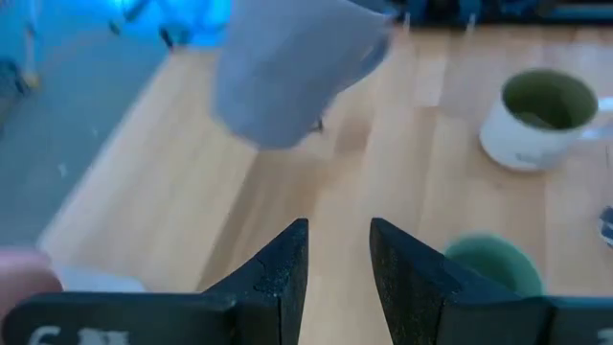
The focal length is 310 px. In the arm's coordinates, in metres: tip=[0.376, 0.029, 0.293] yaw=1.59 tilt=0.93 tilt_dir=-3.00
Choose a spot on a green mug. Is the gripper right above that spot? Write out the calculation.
Green mug: at (482, 252)
Spot straight below the gripper: (364, 329)
Error right in the image ~ 0.124 m
Error up in the image ~ 0.058 m
Image right, in the arm's axes = (cos(yaw), sin(yaw)) = (cos(1.59), sin(1.59)) = (-0.019, 1.000)
Image up, in the arm's axes = (-sin(yaw), cos(yaw)) = (-1.000, -0.019)
Move = error right * image right + error up * image up = 0.124 * (-0.019, 1.000) + 0.058 * (-1.000, -0.019) = (-0.060, 0.123) m
Target = tip + move = (0.376, 0.029) + (-0.060, 0.123) = (0.316, 0.152) m
Length of the move = sqrt((-0.060)**2 + 0.123**2) = 0.137 m
Lined up (within 0.02 m)? 0.137 >= 0.02, so no
